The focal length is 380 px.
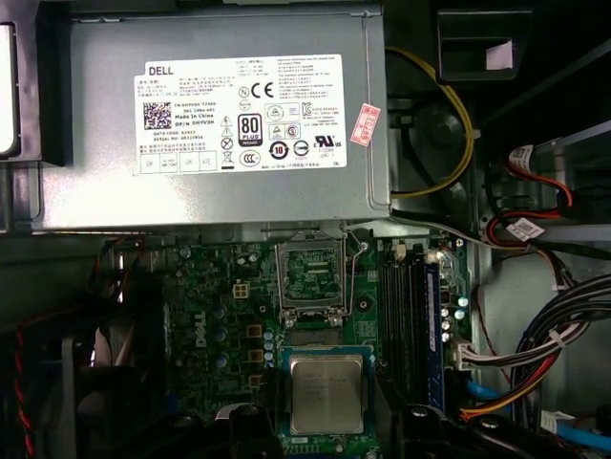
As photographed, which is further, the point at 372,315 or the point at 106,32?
the point at 372,315

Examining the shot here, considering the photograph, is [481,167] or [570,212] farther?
[481,167]

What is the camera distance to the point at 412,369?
278 millimetres

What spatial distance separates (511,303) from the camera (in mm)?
297

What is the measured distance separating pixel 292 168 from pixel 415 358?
0.653 ft

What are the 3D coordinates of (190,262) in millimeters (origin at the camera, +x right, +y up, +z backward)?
(-86, -21, -281)

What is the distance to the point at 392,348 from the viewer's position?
27.9 centimetres

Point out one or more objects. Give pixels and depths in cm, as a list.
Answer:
- cpu (326, 392): 15.2 cm
- open socket (310, 273): 28.2 cm
- motherboard (215, 316): 27.7 cm

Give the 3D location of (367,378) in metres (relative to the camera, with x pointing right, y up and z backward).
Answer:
(0.024, -0.057, -0.150)

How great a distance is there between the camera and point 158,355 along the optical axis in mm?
227

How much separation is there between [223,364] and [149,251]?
9.9 centimetres

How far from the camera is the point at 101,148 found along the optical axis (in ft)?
0.454

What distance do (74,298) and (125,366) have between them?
4.4 centimetres

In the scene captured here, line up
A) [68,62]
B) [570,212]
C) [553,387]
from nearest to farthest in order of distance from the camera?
[68,62] < [570,212] < [553,387]

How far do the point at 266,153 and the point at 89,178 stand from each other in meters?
0.066

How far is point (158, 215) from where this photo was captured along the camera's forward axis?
139mm

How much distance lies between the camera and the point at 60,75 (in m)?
0.137

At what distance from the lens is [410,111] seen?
0.294 meters
